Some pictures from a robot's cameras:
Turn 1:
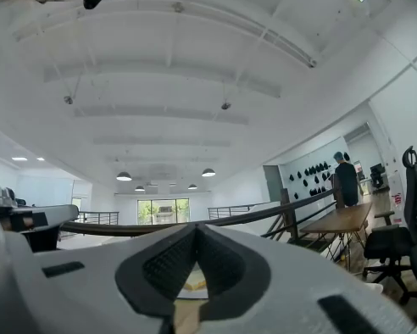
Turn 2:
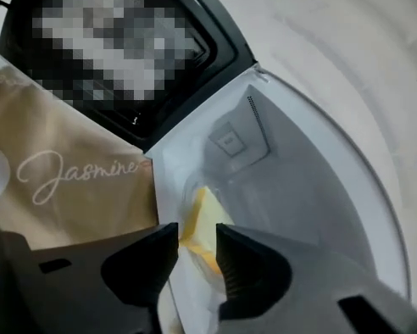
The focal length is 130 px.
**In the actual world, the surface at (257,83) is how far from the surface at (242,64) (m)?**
I'd say 0.03 meters.

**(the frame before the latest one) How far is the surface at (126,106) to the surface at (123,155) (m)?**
That's roughly 2.61 meters.

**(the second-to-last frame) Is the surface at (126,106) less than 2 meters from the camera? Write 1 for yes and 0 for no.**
0

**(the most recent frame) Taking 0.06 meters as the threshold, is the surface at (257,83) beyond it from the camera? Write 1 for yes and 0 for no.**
1

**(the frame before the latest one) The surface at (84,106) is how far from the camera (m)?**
Maybe 2.26 meters.

